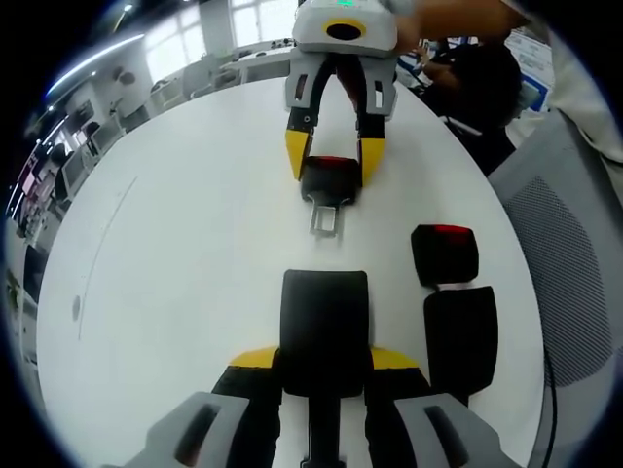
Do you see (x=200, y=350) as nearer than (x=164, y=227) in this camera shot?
Yes

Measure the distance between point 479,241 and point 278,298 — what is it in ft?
0.644

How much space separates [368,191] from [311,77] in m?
0.125

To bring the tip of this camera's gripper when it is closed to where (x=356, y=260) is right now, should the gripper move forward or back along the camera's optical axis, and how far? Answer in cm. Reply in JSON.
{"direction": "forward", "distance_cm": 4.2}

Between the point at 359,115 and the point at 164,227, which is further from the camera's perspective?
the point at 164,227

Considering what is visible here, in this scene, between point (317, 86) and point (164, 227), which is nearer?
point (317, 86)

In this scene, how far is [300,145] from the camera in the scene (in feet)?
0.557

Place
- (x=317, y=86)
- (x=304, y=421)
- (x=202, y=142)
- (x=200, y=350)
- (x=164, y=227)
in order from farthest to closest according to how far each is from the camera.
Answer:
(x=202, y=142) → (x=164, y=227) → (x=317, y=86) → (x=200, y=350) → (x=304, y=421)

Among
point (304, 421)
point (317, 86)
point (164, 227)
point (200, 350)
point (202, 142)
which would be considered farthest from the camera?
point (202, 142)

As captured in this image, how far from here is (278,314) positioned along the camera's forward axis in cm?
13.9

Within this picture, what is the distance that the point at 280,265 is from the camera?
15.6cm

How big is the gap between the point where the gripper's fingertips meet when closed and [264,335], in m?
0.045

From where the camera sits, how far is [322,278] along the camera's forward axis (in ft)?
0.362

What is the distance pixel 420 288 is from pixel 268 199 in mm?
155

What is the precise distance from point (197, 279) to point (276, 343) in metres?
0.087

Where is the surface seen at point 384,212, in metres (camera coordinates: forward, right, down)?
(0.181, 0.059, -0.033)

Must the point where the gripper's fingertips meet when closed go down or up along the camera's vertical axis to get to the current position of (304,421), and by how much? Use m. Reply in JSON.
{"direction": "down", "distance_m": 0.055}

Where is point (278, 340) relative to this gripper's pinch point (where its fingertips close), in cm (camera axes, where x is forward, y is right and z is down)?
(1.4, -3.2, 0.4)

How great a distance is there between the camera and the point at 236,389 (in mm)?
63

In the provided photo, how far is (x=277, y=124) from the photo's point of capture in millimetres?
271

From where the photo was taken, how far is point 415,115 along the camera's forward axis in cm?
29.9

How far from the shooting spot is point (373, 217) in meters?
0.177

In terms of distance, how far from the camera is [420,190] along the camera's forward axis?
0.642 feet

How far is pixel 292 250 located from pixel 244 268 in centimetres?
4.1

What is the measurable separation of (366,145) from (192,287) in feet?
0.629

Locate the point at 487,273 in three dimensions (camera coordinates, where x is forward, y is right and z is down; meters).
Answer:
(0.148, 0.157, 0.023)

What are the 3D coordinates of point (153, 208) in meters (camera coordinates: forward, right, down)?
(0.196, -0.212, -0.051)
